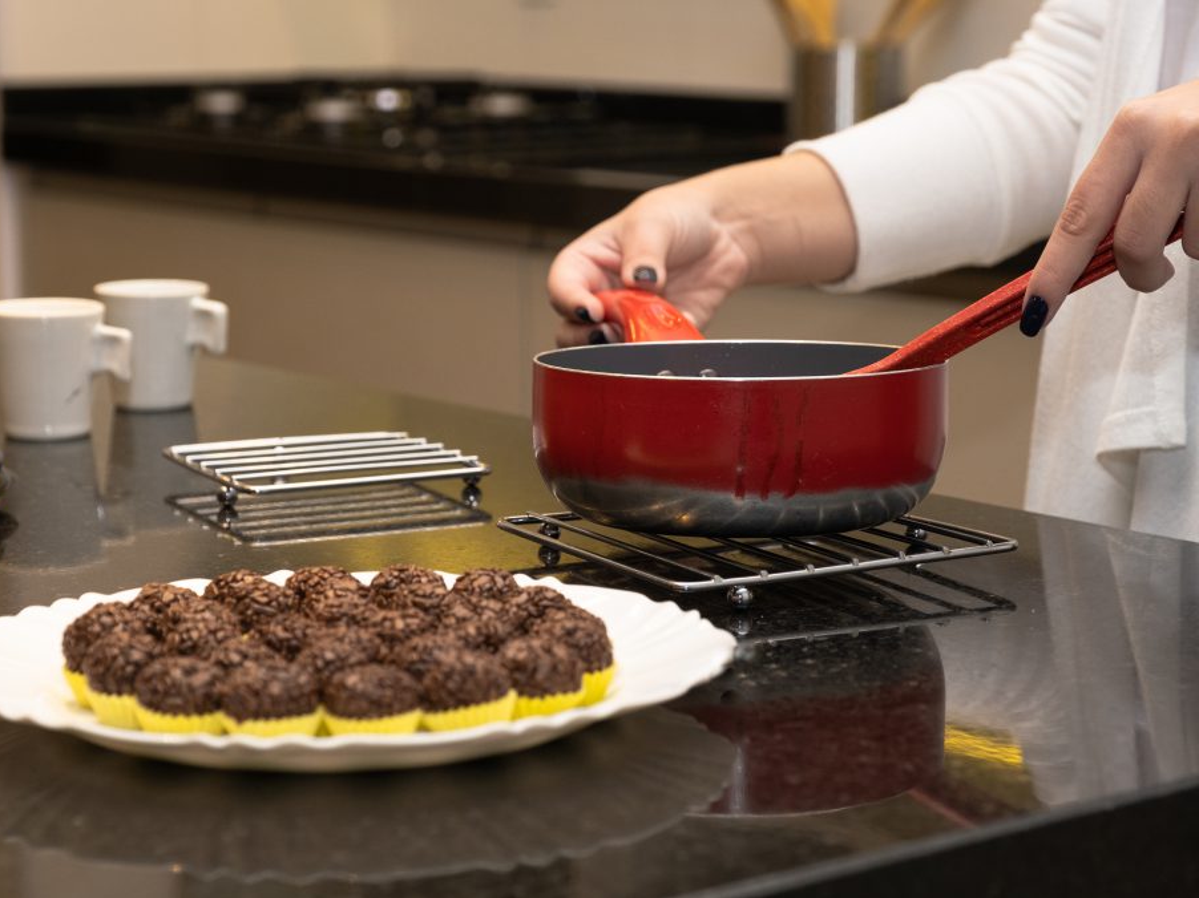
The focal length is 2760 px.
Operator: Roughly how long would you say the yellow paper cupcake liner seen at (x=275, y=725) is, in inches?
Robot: I'd say 1.3 in.
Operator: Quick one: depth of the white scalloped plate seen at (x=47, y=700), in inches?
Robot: Maybe 37.8 in.
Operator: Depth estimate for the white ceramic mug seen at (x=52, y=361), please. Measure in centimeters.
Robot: 158.5 cm from the camera.
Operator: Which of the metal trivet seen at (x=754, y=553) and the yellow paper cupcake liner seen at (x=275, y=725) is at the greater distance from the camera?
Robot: My answer is the metal trivet.
